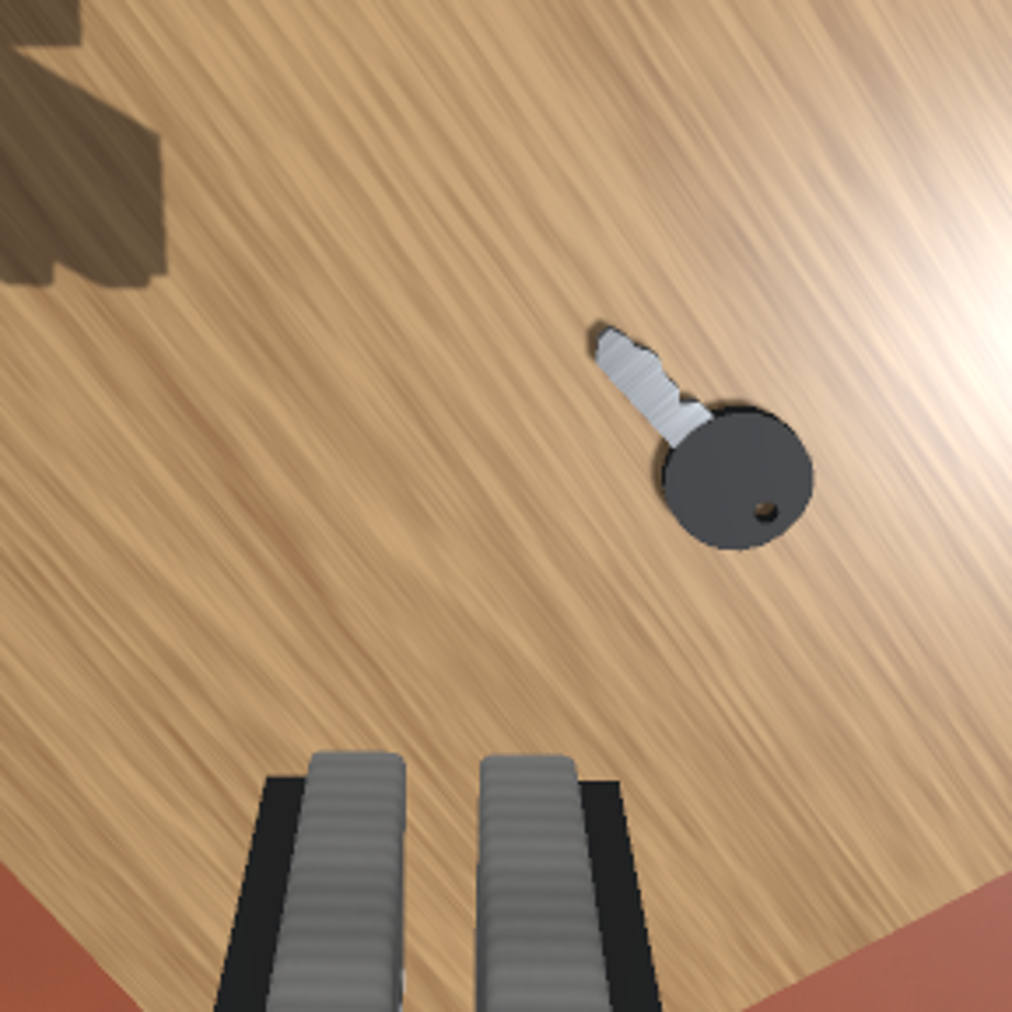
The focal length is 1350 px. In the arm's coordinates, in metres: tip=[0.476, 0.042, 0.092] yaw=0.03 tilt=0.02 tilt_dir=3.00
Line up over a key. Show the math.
Key: at (712, 453)
Where the gripper would land: (460, 420)
Offset right in the image ≈ 0.041 m
Offset up in the image ≈ -0.003 m
Image right, in the arm's axes = (cos(yaw), sin(yaw)) = (cos(0.03), sin(0.03)) = (1.000, 0.030)
Image up, in the arm's axes = (-sin(yaw), cos(yaw)) = (-0.030, 1.000)
Move = offset right · image right + offset up · image up = 0.041 · (1.000, 0.030) + (-0.003) · (-0.030, 1.000) = (0.041, -0.002) m
Goal = tip + move = (0.476, 0.042) + (0.041, -0.002) = (0.517, 0.040) m
Length of the move = √(0.041² + (-0.002)²) = 0.041 m
Lined up to begin with (within 0.02 m)? 0.041 ≥ 0.02, so no
